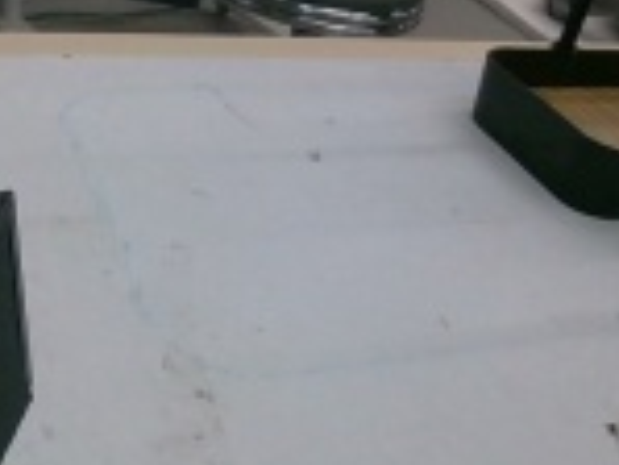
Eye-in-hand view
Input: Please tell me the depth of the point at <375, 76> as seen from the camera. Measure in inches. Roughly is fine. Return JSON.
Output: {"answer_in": 17}
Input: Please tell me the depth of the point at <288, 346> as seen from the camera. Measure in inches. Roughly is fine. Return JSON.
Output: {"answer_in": 10}
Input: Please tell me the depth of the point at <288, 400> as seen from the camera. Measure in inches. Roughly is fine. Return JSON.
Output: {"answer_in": 9}
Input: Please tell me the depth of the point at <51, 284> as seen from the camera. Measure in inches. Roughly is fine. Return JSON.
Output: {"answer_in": 10}
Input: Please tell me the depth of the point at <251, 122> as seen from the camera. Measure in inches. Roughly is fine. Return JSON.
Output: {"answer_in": 14}
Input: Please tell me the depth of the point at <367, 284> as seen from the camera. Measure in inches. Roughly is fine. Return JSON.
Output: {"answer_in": 11}
